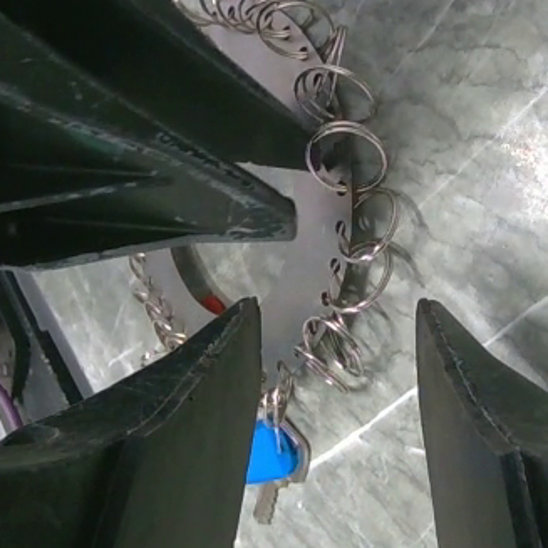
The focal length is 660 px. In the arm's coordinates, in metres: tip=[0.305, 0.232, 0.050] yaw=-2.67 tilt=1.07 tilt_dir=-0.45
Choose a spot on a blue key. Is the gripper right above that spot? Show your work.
Blue key: pixel (274, 454)
Going straight down, the gripper lands at: (447, 292)
Gap right in the picture ≈ -0.073 m
Gap up in the picture ≈ -0.069 m
Picture right, in the arm's axes = (cos(yaw), sin(yaw)) = (cos(-2.67), sin(-2.67)) = (-0.891, -0.454)
Picture up, in the arm's axes = (-sin(yaw), cos(yaw)) = (0.454, -0.891)
Move = gap right · picture right + gap up · picture up = -0.073 · (-0.891, -0.454) + (-0.069) · (0.454, -0.891) = (0.034, 0.095) m
Target = tip + move = (0.305, 0.232) + (0.034, 0.095) = (0.339, 0.327) m
Distance to move = √(0.034² + 0.095²) = 0.101 m
Lined up (within 0.02 m)? 0.101 ≥ 0.02, so no
